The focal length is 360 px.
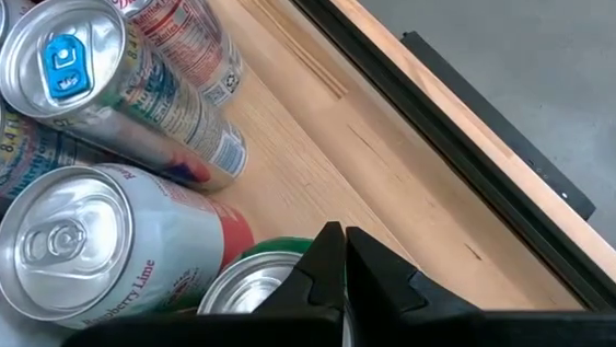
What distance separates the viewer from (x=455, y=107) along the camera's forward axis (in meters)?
0.274

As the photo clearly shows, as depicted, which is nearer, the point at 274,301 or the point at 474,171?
the point at 274,301

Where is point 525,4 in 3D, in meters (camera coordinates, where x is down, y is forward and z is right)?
(-0.585, 1.205, 0.755)

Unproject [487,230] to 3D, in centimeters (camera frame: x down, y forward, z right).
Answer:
(4.2, 25.7, 13.2)

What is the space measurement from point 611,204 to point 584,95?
13.77 inches

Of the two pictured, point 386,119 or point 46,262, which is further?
point 386,119

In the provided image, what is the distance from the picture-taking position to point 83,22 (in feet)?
0.446

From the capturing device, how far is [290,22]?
32.8cm

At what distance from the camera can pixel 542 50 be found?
115.6cm

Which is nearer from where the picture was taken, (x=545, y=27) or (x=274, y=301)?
(x=274, y=301)

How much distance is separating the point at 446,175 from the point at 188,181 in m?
0.188

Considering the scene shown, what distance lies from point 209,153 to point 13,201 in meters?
0.094

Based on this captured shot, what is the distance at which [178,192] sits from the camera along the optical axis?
0.536 feet

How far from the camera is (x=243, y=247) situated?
0.690 ft

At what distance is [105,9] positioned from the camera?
0.447ft

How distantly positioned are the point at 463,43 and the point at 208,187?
1.226 m

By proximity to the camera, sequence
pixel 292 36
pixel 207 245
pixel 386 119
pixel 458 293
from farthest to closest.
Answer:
pixel 292 36 → pixel 386 119 → pixel 458 293 → pixel 207 245

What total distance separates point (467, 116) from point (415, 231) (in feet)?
0.323

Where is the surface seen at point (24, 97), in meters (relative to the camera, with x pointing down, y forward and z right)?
(-0.028, 0.131, -0.104)

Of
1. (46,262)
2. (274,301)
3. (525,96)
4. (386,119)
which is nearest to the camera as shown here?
(274,301)

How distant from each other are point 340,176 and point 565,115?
46.14 inches

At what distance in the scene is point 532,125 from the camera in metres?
1.099

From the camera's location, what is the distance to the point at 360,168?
0.928 feet
